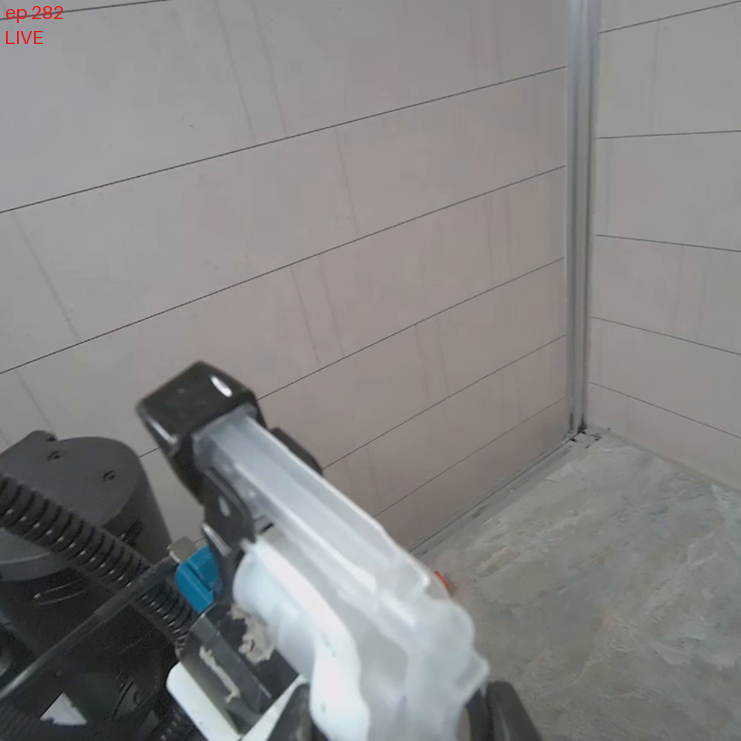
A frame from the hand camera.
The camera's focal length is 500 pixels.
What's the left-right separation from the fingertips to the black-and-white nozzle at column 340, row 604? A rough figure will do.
1 centimetre left
